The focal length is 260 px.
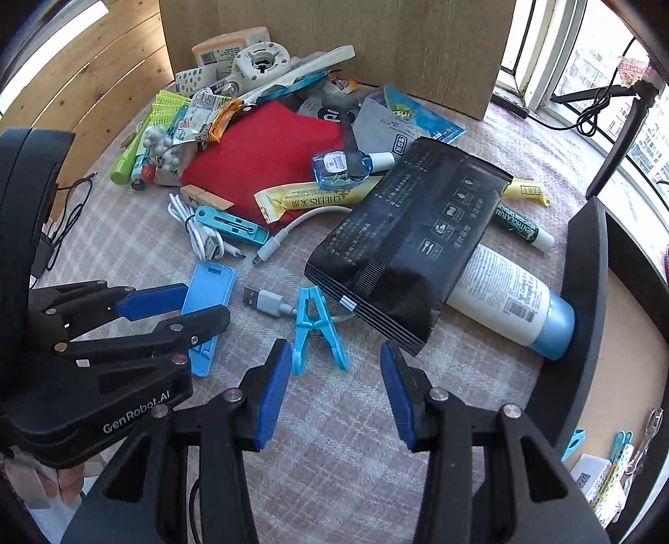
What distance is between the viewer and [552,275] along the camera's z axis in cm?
14.9

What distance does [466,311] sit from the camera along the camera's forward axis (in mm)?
136

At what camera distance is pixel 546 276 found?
15.0cm

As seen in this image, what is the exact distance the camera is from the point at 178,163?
6.73 inches

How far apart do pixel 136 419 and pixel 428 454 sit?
0.503 feet

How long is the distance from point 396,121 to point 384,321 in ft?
0.504

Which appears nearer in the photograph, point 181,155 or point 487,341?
point 487,341

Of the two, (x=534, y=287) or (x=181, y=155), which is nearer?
(x=534, y=287)

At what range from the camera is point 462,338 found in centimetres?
14.5

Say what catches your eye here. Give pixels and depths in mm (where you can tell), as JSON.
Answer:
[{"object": "dark tray wall", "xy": [581, 293]}, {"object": "stand", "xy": [210, 285], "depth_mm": 164}, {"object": "cardboard box", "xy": [334, 37]}, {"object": "blue clothespin", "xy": [311, 322], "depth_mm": 138}, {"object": "white bottle", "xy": [509, 293], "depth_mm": 124}]

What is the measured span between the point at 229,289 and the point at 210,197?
71 millimetres

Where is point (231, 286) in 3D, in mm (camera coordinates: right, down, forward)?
(-69, 5, 166)

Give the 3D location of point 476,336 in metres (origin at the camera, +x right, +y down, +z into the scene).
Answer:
(0.091, 0.036, 0.145)

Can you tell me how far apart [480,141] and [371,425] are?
0.262m

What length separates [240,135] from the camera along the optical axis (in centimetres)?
16.8

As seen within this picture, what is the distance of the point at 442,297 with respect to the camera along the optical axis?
120mm

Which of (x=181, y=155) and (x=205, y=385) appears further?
(x=181, y=155)

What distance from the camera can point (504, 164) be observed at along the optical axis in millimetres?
188
